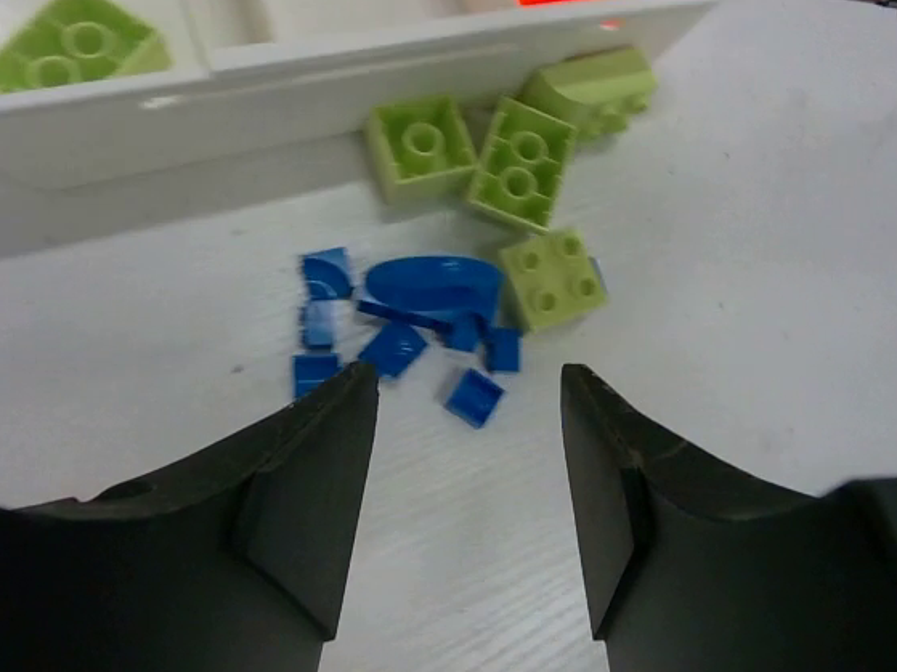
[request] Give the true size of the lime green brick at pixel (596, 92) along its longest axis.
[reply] ~48 millimetres
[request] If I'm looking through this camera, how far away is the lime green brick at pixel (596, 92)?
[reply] ~241 millimetres
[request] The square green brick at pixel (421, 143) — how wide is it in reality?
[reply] ~36 millimetres
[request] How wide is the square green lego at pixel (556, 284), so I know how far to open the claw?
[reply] ~32 millimetres
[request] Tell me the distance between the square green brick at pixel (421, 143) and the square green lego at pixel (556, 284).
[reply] ~72 millimetres
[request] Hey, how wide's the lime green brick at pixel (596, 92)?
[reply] ~31 millimetres
